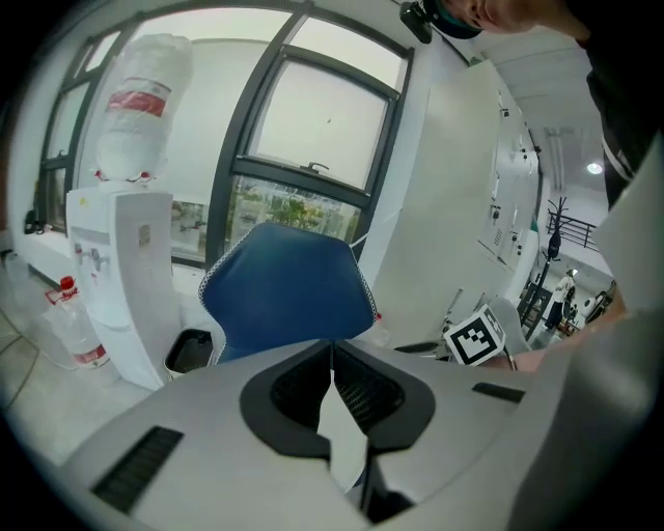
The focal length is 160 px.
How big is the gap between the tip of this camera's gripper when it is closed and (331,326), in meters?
0.364

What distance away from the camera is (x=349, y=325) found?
448mm

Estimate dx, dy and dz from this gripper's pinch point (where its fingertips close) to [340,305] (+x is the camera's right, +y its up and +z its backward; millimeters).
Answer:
(15, -72, -330)

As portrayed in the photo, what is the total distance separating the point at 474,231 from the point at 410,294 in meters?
0.378

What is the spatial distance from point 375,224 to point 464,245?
615 mm

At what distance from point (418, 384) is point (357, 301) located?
40.2 cm

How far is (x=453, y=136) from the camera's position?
1.646ft

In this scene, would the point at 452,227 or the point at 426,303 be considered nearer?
the point at 452,227

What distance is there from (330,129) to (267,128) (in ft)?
1.315

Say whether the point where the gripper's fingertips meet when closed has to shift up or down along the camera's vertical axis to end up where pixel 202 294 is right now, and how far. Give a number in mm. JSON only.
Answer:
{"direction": "down", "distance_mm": 25}

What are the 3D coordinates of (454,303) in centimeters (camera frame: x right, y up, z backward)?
(47.9, -16.4, -51.7)

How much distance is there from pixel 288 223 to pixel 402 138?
0.976 m

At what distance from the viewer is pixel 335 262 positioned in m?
0.452

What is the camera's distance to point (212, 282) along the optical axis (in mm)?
329

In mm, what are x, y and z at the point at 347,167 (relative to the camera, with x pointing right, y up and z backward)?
(96, 639, -970)

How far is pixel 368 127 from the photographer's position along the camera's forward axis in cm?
89.4

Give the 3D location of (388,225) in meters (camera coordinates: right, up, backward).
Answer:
(0.332, 0.216, -0.897)

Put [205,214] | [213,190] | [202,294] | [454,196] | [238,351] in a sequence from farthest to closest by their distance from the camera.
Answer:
[205,214] > [213,190] > [454,196] > [238,351] > [202,294]

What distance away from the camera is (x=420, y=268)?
65.2 centimetres

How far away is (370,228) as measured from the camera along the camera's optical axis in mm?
1074

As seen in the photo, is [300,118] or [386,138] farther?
[386,138]

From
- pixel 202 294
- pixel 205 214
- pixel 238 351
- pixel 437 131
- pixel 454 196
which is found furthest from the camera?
pixel 205 214

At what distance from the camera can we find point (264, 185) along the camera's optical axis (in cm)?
90.1

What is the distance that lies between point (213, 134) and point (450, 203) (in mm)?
1342

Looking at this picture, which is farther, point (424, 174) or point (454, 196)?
point (424, 174)

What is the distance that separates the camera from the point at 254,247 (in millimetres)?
391

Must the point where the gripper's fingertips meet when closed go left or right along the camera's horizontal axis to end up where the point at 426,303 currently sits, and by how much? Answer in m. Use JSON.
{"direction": "right", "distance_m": 0.388}
